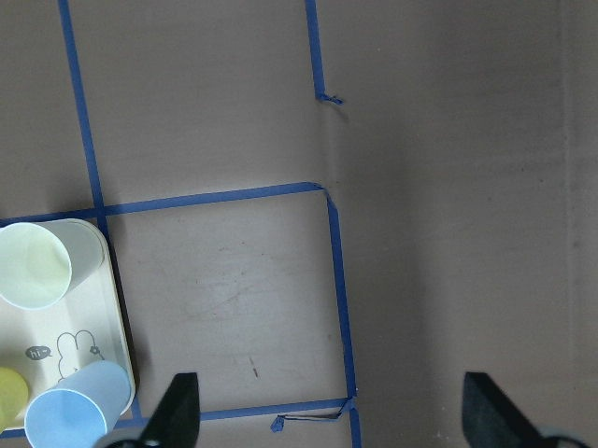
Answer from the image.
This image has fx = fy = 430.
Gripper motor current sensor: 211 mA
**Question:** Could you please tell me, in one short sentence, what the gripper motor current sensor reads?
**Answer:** The gripper motor current sensor reads 211 mA.

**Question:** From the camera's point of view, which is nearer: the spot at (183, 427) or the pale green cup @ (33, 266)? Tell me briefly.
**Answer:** Closer: the spot at (183, 427)

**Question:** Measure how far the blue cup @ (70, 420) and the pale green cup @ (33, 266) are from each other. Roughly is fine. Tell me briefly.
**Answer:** roughly 16 cm

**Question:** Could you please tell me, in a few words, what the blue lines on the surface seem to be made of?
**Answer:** Blue adhesive tape

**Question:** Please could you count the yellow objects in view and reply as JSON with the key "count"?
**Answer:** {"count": 1}

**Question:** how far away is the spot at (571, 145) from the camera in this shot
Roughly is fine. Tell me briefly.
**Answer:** 43 cm, roughly.

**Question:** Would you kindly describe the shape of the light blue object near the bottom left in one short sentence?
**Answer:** It is a rounded, cylindrical cup shape with a circular opening.

